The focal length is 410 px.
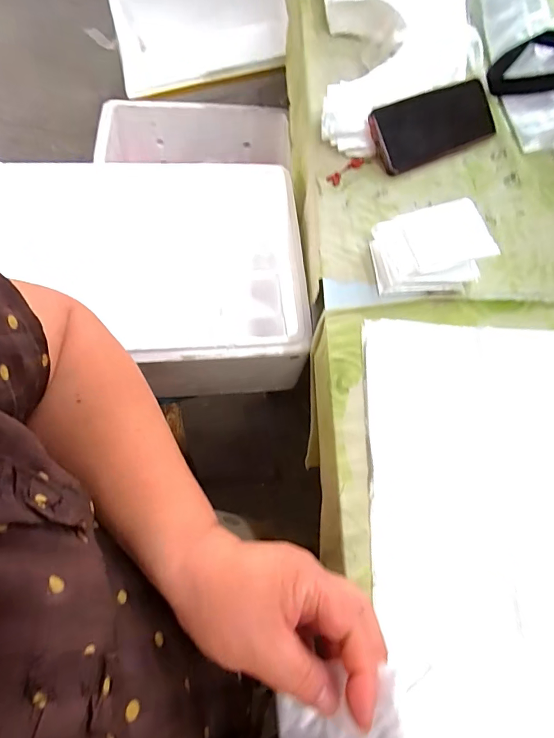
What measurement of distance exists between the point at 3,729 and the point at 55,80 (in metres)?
1.821

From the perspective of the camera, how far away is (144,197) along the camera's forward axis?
581 mm

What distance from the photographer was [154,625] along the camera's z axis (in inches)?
10.06

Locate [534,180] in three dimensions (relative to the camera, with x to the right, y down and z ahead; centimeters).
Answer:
(30.8, -22.5, 48.9)

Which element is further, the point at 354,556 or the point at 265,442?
the point at 265,442

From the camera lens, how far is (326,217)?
467 millimetres

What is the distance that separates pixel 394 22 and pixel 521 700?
0.716 metres

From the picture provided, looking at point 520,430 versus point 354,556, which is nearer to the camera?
point 354,556

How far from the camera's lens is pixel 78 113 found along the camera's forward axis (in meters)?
1.446

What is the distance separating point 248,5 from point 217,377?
4.734ft

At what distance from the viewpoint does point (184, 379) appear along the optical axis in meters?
0.518

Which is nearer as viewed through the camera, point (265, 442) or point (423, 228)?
point (423, 228)

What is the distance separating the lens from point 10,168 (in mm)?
528

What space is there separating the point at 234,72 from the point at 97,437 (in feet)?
4.224

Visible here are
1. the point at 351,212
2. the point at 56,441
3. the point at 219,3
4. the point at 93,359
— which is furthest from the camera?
the point at 219,3

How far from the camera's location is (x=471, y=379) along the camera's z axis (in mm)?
397

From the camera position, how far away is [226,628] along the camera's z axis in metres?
0.225

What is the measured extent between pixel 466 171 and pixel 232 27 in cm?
137.2

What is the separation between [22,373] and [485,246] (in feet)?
1.322

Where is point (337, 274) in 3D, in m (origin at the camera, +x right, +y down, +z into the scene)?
(0.064, -0.099, 0.432)

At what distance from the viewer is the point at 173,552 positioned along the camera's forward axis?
0.247m

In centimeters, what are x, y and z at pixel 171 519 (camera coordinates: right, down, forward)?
(-6.7, 9.5, 25.9)

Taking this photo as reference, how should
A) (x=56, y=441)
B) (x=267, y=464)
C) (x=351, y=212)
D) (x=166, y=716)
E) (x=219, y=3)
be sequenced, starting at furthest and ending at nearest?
(x=219, y=3) > (x=267, y=464) > (x=351, y=212) > (x=56, y=441) > (x=166, y=716)
